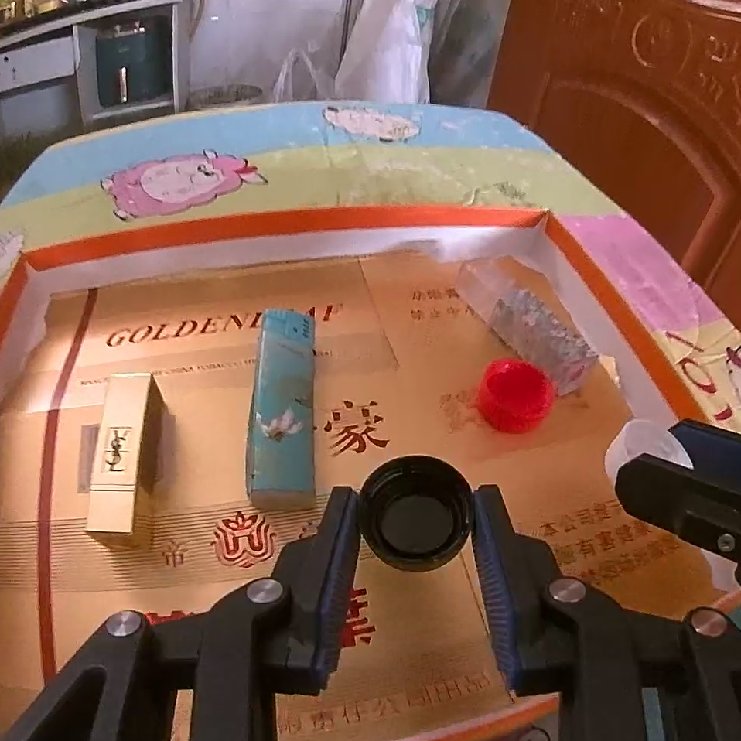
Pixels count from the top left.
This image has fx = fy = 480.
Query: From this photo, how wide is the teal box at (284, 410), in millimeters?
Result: 22 mm
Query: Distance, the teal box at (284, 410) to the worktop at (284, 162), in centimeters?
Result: 24.9 cm
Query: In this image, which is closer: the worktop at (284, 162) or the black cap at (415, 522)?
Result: the black cap
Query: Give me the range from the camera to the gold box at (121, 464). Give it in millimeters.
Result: 130 mm
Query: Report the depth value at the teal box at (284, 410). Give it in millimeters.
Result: 162 mm
